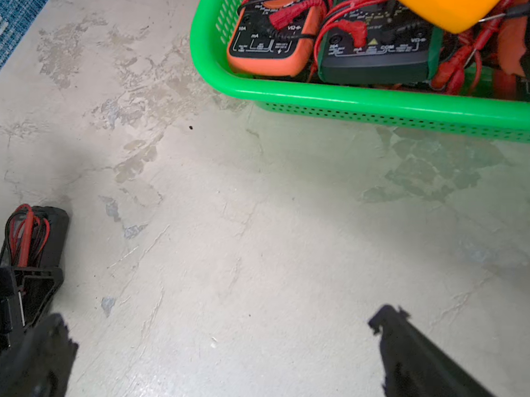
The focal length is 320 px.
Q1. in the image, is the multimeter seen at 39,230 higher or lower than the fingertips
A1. The multimeter seen at 39,230 is higher in the image.

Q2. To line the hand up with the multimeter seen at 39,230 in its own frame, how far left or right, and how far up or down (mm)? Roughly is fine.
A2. Move 196 mm left and 132 mm down.

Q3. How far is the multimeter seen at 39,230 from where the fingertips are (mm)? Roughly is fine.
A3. Estimated at 312 mm.

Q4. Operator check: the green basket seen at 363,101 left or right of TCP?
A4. Right.

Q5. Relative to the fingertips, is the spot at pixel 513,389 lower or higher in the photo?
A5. The spot at pixel 513,389 is lower in the photo.

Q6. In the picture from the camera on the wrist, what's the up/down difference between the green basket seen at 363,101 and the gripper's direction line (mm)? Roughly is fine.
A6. Offset is 19 mm up.

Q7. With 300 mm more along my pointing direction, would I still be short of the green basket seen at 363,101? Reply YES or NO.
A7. NO

